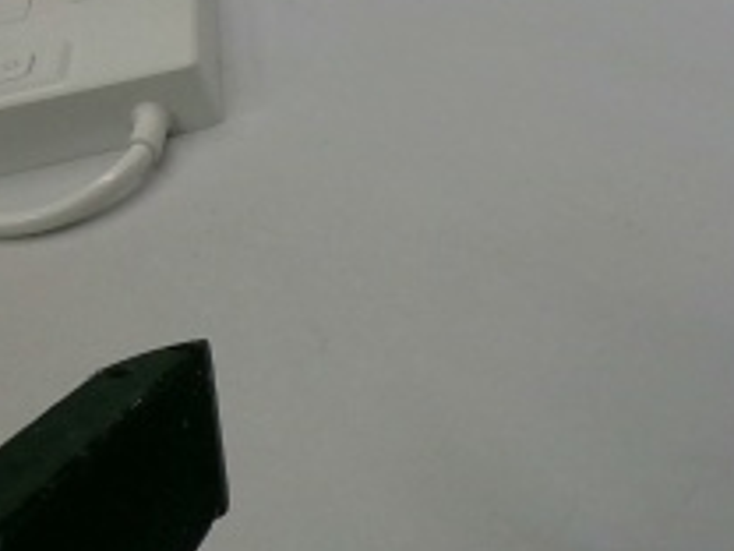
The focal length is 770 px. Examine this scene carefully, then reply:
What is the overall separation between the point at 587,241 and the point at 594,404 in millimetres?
54

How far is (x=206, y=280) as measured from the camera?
225mm

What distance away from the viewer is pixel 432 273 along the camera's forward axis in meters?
0.21

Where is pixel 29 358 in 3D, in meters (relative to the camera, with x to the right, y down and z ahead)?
(-0.086, 0.022, 0.217)

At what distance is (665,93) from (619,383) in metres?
0.12

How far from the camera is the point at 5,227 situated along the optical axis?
0.26 m

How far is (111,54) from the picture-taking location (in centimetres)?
28.2

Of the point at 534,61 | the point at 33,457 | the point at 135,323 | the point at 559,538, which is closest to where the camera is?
the point at 33,457

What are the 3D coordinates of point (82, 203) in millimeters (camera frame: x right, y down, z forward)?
(-84, -21, 252)

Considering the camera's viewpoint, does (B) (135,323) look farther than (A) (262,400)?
Yes

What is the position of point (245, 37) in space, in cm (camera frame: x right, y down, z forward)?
(-4.7, -9.7, 33.1)

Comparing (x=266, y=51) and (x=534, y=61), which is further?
(x=266, y=51)

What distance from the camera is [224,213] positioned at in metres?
0.25

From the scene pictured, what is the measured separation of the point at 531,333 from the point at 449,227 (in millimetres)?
47

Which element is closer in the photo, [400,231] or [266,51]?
[400,231]

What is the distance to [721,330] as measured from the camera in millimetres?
171

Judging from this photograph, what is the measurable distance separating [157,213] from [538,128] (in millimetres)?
122

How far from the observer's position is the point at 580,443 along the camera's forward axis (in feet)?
0.52

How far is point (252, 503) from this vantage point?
16.9 cm

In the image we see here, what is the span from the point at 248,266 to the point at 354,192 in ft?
0.13

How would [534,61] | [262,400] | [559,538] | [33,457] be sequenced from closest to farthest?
[33,457]
[559,538]
[262,400]
[534,61]

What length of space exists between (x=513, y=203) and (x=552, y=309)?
0.144 feet

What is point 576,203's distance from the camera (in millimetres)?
215
